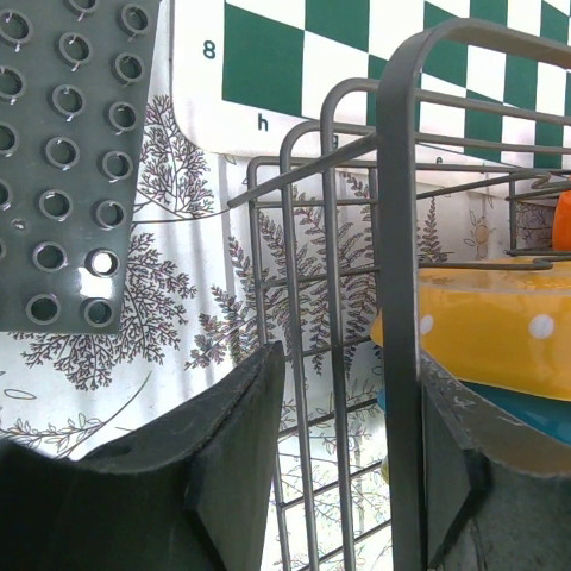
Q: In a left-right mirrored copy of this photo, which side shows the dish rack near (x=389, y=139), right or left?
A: left
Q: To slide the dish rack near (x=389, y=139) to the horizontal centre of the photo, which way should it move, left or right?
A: left
